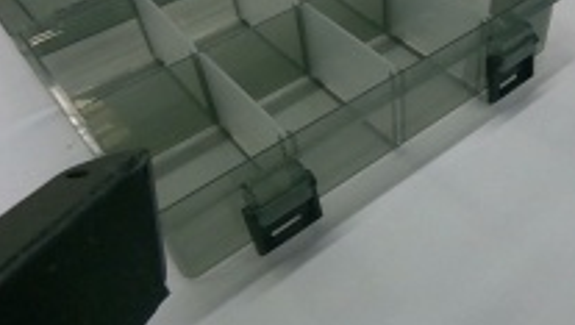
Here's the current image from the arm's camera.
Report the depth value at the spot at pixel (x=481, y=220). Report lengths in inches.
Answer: 8.5 inches.
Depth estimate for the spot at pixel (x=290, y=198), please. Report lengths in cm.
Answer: 20.5 centimetres.
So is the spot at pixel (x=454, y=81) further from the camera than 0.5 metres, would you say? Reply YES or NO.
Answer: NO.
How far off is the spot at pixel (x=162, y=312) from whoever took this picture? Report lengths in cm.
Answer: 21.0 centimetres.
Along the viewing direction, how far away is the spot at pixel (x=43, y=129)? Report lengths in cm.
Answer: 28.6 centimetres.
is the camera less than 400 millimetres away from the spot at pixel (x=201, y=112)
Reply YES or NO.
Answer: YES.
